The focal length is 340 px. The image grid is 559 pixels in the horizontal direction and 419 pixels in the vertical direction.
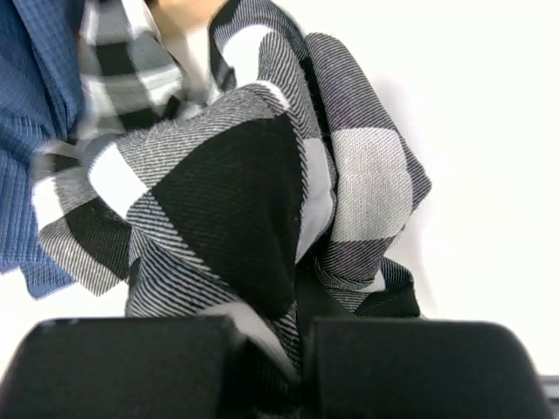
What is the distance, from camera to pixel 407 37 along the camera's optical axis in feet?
1.086

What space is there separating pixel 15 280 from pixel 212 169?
1.787 ft

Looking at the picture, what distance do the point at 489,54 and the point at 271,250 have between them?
339mm

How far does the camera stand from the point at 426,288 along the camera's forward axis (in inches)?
12.27

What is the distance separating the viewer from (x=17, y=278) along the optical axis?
0.469m

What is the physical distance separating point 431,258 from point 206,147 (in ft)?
0.945

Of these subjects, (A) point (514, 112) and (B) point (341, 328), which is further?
(A) point (514, 112)

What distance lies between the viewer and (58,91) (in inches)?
14.24

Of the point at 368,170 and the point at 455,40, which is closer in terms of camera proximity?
the point at 368,170

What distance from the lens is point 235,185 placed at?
7.2 cm

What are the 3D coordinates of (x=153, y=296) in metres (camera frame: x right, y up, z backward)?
(-0.024, -0.016, -0.064)

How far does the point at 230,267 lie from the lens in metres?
0.067

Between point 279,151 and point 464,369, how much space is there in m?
0.062

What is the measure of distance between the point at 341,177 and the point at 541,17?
328mm

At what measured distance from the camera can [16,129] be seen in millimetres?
346

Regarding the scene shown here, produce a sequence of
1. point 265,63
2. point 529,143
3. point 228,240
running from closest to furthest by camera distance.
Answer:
point 228,240 → point 265,63 → point 529,143

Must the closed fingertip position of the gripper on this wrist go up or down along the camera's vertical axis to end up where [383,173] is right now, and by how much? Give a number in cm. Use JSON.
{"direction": "up", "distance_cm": 3.2}

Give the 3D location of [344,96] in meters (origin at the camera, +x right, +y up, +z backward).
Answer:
(0.019, 0.037, -0.108)

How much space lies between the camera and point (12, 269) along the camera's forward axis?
455 millimetres

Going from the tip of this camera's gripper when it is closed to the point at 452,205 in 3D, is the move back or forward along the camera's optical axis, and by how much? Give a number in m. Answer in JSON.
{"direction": "forward", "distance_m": 0.161}

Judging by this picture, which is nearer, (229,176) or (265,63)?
(229,176)

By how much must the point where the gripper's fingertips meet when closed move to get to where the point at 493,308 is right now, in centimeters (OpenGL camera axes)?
(18.6, -6.4, -14.6)

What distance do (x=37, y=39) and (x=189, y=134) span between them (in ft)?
1.179

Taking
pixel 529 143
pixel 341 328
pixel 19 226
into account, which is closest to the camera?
pixel 341 328

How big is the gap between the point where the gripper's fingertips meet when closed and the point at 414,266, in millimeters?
210

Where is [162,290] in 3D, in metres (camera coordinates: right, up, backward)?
(-0.023, -0.015, -0.065)

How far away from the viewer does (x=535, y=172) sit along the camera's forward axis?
292mm
